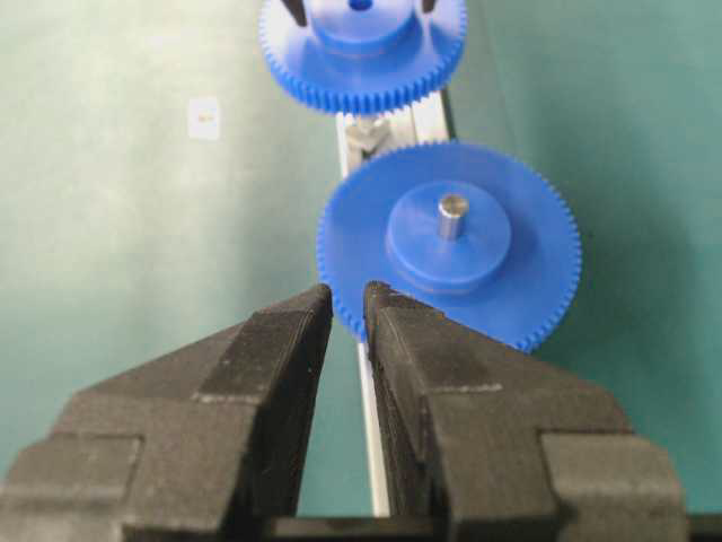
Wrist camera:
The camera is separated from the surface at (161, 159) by 0.411 meters.
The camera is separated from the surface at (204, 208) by 0.394 meters.
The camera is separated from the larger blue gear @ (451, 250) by 0.303 meters.
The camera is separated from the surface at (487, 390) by 0.085 meters.
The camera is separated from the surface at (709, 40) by 0.438 meters.
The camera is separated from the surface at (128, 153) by 0.414 meters.
